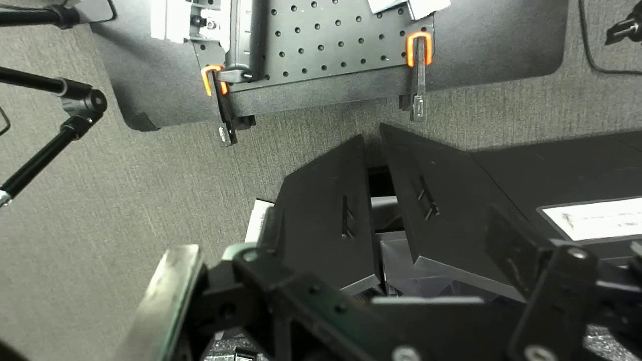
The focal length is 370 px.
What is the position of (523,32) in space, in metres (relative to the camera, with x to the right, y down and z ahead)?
(0.230, -0.171, 0.423)

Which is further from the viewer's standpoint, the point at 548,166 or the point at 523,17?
the point at 548,166

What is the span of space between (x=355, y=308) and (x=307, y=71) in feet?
1.356

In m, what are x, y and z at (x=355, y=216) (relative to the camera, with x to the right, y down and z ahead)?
(0.071, 0.074, 0.793)

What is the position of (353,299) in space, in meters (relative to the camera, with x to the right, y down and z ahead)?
(0.007, 0.027, 0.086)

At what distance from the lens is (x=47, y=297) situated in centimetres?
170.7

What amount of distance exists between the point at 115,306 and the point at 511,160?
5.715 feet

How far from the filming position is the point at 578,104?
108.5 cm

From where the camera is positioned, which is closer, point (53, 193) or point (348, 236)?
point (348, 236)

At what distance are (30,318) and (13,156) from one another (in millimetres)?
905

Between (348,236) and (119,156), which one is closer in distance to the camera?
(348,236)

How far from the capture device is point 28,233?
1.553 metres

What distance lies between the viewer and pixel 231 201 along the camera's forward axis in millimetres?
1411

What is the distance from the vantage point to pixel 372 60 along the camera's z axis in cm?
44.5

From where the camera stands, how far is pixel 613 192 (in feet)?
2.653

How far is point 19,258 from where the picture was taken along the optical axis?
1617 millimetres

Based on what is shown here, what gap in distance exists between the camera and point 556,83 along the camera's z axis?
106.6 cm

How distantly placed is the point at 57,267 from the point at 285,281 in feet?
6.398

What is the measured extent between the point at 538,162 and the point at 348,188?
52.9cm

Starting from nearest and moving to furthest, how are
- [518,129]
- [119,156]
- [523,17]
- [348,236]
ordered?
1. [523,17]
2. [348,236]
3. [518,129]
4. [119,156]

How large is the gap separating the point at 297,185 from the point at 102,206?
2.805ft

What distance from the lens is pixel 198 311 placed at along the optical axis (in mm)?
110

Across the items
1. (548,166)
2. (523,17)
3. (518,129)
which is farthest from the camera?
(518,129)
